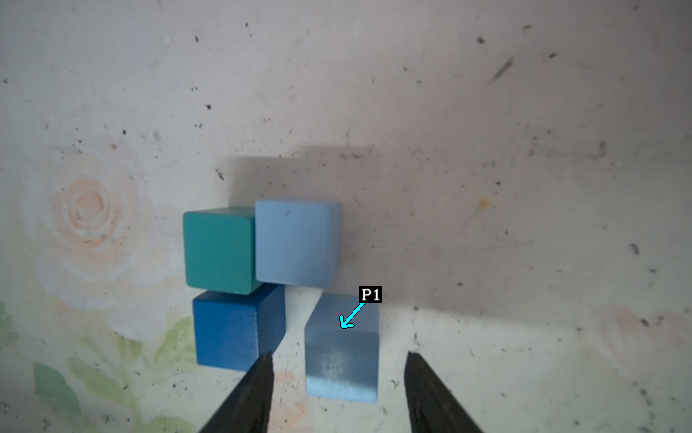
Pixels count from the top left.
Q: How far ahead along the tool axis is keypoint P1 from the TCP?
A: About 0.7 centimetres
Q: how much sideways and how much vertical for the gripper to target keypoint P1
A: Right: 0.2 centimetres, up: 1.3 centimetres
